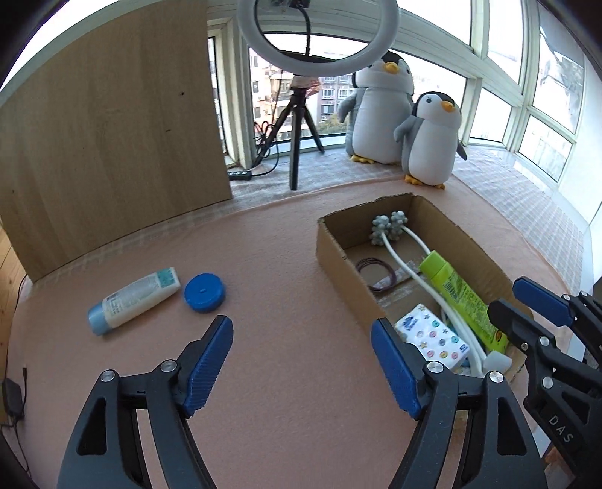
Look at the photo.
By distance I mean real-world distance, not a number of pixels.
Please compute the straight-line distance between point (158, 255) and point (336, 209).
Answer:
28.7 centimetres
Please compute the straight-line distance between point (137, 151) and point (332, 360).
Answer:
39.8 centimetres
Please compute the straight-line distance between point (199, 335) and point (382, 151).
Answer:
49.5 centimetres
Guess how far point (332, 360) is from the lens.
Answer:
20.7 centimetres
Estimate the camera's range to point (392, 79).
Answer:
35.6 centimetres
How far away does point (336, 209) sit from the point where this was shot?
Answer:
36.6 centimetres
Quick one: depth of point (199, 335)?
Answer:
22.2 centimetres
